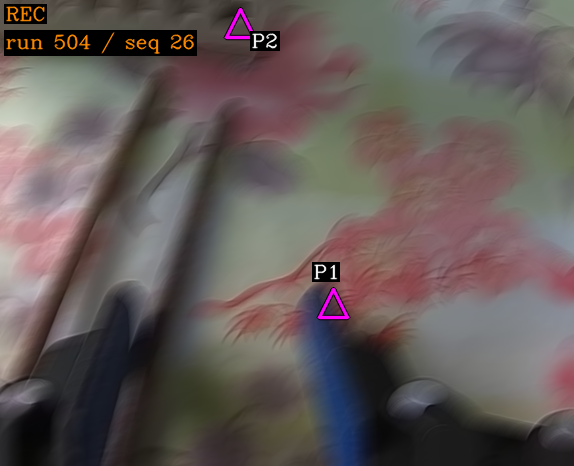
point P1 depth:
11.8 cm
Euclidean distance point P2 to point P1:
10.1 cm
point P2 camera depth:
16.2 cm
